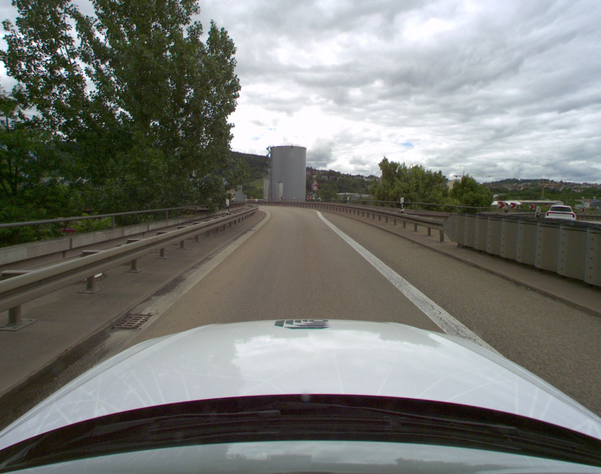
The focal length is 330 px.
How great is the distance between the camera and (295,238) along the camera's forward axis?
1196 centimetres

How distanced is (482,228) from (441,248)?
1.34m

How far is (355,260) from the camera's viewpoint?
7.89 metres

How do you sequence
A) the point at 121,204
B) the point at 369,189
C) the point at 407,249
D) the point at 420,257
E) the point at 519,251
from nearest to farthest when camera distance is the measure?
the point at 519,251 < the point at 420,257 < the point at 407,249 < the point at 121,204 < the point at 369,189

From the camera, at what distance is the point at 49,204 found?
50.7 feet

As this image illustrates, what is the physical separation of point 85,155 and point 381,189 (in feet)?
75.7

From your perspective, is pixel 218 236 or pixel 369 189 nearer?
pixel 218 236

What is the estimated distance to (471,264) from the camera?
23.5ft

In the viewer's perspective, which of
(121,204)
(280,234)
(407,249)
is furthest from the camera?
(280,234)

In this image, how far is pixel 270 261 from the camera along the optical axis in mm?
7923

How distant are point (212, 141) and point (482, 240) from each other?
1412 centimetres

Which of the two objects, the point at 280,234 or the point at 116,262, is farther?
the point at 280,234

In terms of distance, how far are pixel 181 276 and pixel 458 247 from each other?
22.9 ft

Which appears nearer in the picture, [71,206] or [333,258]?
[333,258]

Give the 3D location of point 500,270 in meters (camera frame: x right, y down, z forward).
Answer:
(3.79, 0.60, 6.40)

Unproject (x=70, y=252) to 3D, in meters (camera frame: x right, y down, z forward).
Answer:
(-4.18, 0.26, 6.01)

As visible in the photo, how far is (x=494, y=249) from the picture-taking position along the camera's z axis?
7.37 metres

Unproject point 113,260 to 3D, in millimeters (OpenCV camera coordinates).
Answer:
(-2874, 332, 5084)

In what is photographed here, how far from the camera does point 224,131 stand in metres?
13.5

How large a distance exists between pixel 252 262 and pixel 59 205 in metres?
11.9

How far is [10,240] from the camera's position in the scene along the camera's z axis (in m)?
12.7

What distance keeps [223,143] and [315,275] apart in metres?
9.82

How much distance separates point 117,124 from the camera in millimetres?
10718
